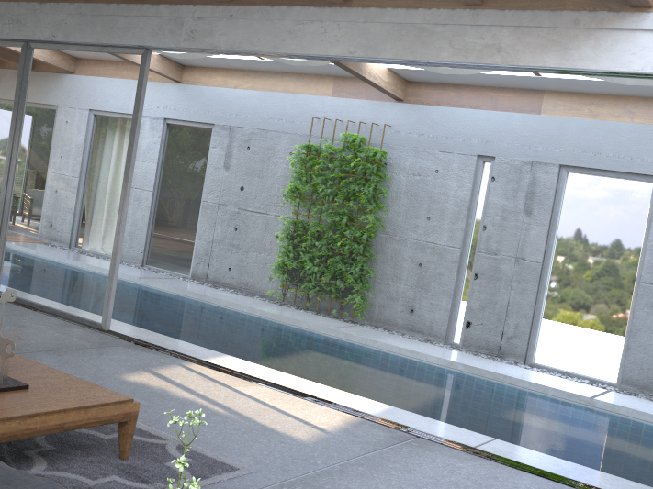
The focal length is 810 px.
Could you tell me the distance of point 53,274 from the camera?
8.44m

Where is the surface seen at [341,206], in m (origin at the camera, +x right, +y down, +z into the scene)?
(0.21, -0.53, 11.40)

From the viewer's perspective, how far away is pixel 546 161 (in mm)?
9825

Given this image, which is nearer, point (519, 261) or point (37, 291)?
point (37, 291)

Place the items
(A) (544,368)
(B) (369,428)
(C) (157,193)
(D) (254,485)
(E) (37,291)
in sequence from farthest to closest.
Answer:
(C) (157,193) > (A) (544,368) > (E) (37,291) > (B) (369,428) > (D) (254,485)

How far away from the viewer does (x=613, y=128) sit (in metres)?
9.39

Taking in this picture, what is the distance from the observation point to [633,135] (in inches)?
364

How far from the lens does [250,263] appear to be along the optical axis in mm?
12335

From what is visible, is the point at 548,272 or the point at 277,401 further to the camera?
the point at 548,272

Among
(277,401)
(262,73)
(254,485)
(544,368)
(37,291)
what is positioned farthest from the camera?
(262,73)

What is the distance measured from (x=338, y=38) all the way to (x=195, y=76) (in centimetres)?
728

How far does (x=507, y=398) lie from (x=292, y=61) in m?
5.20

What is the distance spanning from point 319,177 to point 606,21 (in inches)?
255

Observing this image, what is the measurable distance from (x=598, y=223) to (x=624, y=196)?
432 mm

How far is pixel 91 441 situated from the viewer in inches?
186

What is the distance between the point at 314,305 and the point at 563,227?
374cm

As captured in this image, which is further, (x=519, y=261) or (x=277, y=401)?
(x=519, y=261)

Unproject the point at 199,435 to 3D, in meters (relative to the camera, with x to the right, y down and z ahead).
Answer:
(-0.80, 1.21, 5.17)

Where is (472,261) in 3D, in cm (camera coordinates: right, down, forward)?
(188, 21, 1038)

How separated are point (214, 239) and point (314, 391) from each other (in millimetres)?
6275

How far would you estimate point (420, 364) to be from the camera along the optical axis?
918 centimetres

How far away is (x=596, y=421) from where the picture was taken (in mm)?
7659

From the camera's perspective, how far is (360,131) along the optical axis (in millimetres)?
11351
